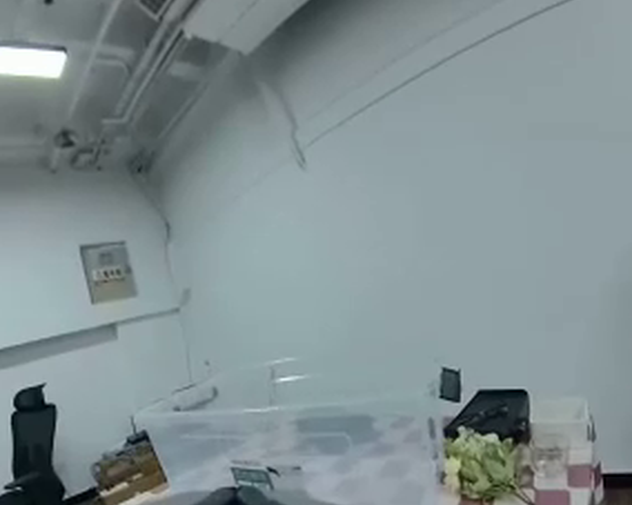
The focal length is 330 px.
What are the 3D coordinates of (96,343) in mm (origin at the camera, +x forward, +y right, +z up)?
(2397, -1859, -729)

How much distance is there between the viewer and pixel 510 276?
1.53 m

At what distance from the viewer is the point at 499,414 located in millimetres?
710

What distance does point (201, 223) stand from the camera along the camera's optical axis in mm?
2841

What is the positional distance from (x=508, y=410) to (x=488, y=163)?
118.8 centimetres

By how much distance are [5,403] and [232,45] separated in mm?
3040

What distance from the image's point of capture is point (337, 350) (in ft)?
6.92

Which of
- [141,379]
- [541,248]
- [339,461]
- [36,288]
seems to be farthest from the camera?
[141,379]

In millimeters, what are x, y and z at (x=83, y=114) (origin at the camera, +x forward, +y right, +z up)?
(2372, -1846, 1251)

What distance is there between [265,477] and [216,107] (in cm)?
270.7

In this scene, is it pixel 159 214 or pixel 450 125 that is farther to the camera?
pixel 159 214

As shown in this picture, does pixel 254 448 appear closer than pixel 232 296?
Yes

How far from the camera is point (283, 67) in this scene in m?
2.20

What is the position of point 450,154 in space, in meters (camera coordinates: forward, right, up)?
(1.662, 0.655, 0.483)

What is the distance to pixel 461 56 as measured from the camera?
158.1cm

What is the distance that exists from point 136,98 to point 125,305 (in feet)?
5.78

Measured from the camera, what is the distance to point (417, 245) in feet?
5.86

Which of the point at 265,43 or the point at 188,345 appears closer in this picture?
the point at 265,43

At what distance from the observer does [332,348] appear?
2125mm

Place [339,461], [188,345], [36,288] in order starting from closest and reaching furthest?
[339,461], [36,288], [188,345]

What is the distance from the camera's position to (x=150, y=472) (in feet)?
6.82

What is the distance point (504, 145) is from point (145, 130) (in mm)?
2820

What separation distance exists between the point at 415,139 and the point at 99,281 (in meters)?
2.63
